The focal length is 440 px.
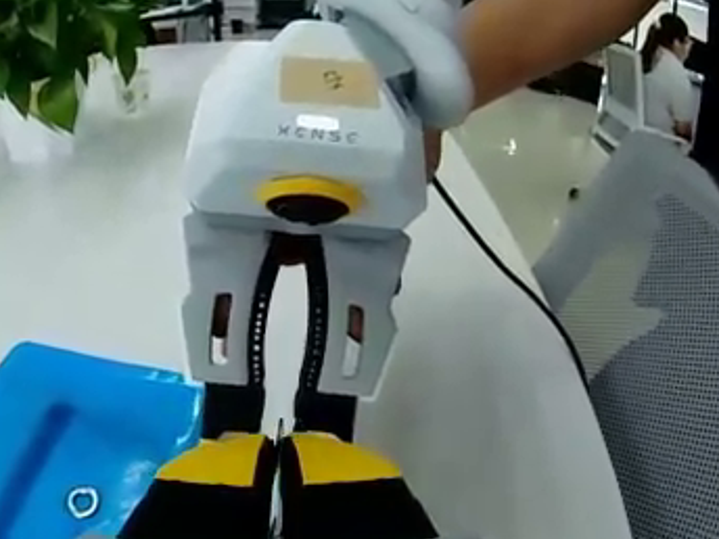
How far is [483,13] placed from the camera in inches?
8.10

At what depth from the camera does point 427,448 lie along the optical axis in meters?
0.241

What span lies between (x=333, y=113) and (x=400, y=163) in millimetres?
21

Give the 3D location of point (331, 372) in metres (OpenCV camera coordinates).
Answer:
(-0.010, 0.038, 0.159)

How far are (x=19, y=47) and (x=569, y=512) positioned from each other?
0.682 m

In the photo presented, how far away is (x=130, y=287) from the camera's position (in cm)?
32.3

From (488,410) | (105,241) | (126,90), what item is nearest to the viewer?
(488,410)

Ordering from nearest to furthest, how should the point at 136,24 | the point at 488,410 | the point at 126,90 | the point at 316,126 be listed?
the point at 316,126 < the point at 488,410 < the point at 136,24 < the point at 126,90

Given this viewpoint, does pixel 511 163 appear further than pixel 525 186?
Yes

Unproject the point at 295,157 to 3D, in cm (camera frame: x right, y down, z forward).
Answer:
(-1.5, -2.6, 10.1)

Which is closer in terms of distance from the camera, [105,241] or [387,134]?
[387,134]

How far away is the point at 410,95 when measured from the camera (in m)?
0.122

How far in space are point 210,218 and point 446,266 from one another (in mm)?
274

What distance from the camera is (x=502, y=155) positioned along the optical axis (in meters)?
3.004

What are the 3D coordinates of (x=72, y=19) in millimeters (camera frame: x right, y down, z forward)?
(-332, -301, 382)

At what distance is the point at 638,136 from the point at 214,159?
1.162ft

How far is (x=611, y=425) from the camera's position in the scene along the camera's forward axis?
0.966ft

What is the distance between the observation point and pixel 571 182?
271.9 cm

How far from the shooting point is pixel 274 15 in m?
5.432

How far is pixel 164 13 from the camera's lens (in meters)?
1.495

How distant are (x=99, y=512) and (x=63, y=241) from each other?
0.959 feet

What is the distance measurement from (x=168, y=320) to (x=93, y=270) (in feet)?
0.339
